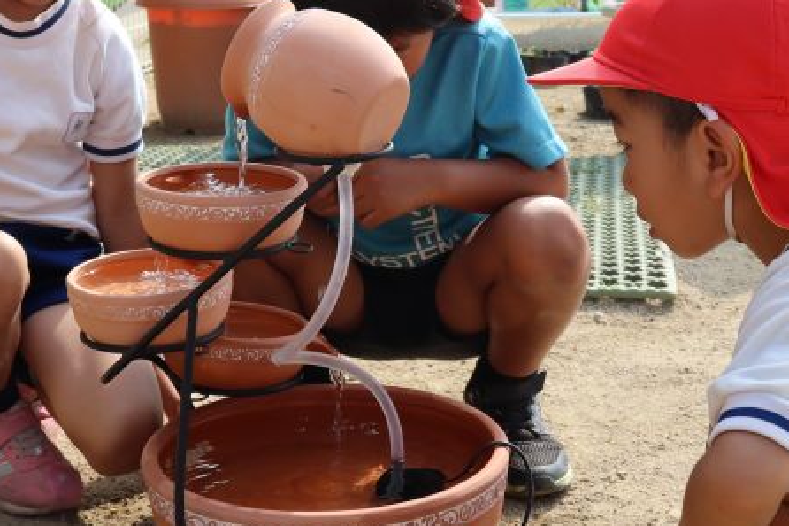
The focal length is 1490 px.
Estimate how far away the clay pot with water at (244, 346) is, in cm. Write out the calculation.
Endpoints: (165, 355), (303, 366)
Physical size ≈ 17.5 cm
Size in the image = √((303 − 165)² + (366 − 355)²) = 138 px
Depth = focal length × physical size ÷ size in the image = 1490 × 17.5 ÷ 138 = 188.9 cm
